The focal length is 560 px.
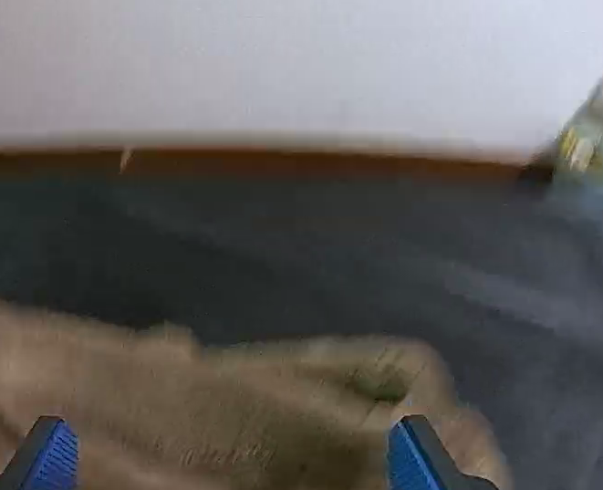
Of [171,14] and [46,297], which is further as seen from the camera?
[171,14]

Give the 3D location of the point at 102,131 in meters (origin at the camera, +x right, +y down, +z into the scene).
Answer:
(-0.551, -0.324, 1.504)

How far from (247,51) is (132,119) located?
38.3 cm

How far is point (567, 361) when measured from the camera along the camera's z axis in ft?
0.802

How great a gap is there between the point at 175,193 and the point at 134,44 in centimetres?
115.8

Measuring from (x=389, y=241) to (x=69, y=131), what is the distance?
1.432 metres

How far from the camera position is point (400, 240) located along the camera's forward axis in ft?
1.005

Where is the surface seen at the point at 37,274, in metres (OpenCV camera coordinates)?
(-0.140, 0.015, 0.280)

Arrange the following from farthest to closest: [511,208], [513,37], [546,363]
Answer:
[513,37] → [511,208] → [546,363]

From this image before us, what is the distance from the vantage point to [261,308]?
0.264 meters

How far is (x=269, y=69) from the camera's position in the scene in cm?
137.2

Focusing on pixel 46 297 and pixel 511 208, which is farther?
pixel 511 208

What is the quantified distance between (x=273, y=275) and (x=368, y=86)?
1195mm

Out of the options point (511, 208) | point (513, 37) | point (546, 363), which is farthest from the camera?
point (513, 37)

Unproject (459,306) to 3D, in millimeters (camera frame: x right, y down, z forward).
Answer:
(77, 29, 269)

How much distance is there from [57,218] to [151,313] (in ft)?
0.344

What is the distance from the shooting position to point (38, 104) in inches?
56.96

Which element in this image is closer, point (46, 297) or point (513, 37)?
point (46, 297)

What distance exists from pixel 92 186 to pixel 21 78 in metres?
1.299

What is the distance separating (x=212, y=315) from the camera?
260mm

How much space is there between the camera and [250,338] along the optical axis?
249 mm

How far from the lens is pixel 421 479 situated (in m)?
0.097

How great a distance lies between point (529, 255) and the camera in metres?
0.300
